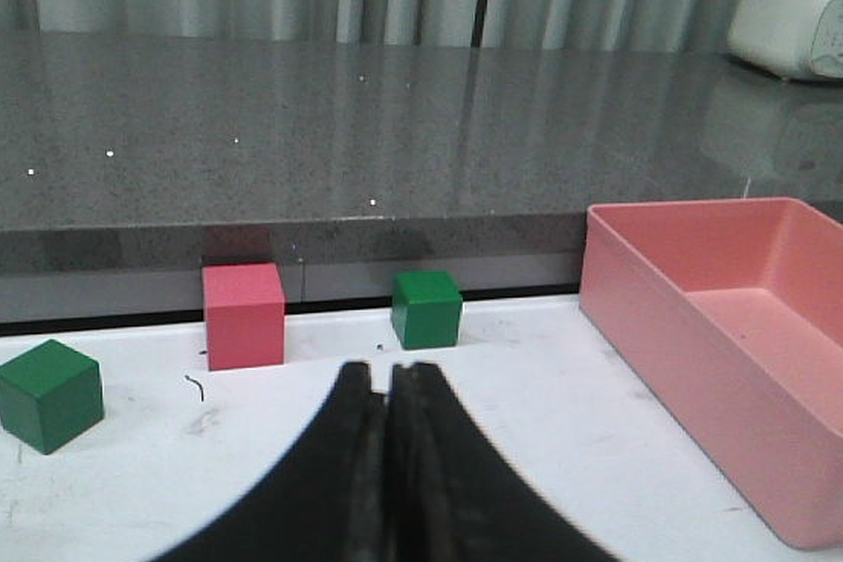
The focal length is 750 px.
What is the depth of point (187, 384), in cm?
57.6
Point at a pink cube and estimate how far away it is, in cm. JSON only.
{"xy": [242, 293], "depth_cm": 58.4}
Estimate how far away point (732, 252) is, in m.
0.758
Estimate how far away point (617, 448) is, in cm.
55.4
